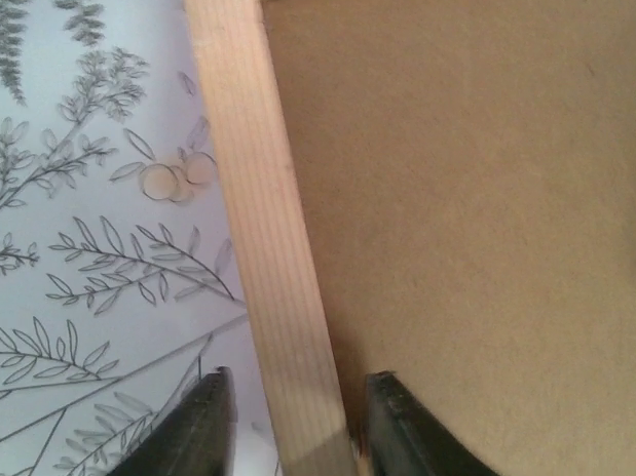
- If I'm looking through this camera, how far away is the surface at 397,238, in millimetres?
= 105
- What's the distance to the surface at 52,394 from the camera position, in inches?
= 4.1
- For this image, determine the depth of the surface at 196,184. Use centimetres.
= 10.8
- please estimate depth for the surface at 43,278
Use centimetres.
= 10.4
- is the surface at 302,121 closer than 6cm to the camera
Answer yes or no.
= No
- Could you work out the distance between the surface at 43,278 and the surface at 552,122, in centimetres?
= 12.8
